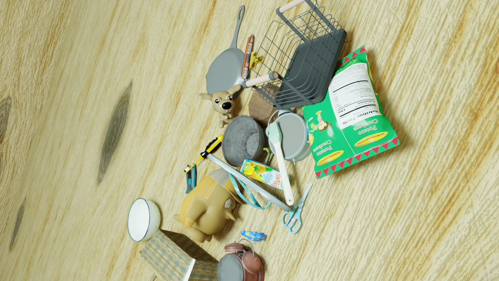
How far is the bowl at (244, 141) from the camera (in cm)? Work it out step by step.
Opposite edges: (239, 115), (239, 167)
Actual size parallel to the image plane ≈ 14.5 cm
Size in pixels = 167 - 115 = 52 px
Focal length ≈ 360 px
Depth = focal length × actual size / size in pixels = 360 × 14.5 / 52 = 100.4 cm
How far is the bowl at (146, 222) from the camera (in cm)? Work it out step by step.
Opposite edges: (140, 197), (140, 241)
Actual size parallel to the image plane ≈ 15.6 cm
Size in pixels = 241 - 197 = 44 px
Depth = focal length × actual size / size in pixels = 360 × 15.6 / 44 = 127.6 cm
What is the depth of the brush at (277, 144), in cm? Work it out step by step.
Opposite edges: (271, 123), (293, 203)
Actual size parallel to the image plane ≈ 20.7 cm
Size in pixels = √((293 - 271)² + (203 - 123)²) = 83 px
Depth = focal length × actual size / size in pixels = 360 × 20.7 / 83 = 89.8 cm
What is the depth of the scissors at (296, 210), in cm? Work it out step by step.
Opposite edges: (309, 183), (295, 233)
Actual size parallel to the image plane ≈ 12.8 cm
Size in pixels = √((309 - 295)² + (233 - 183)²) = 52 px
Depth = focal length × actual size / size in pixels = 360 × 12.8 / 52 = 88.6 cm
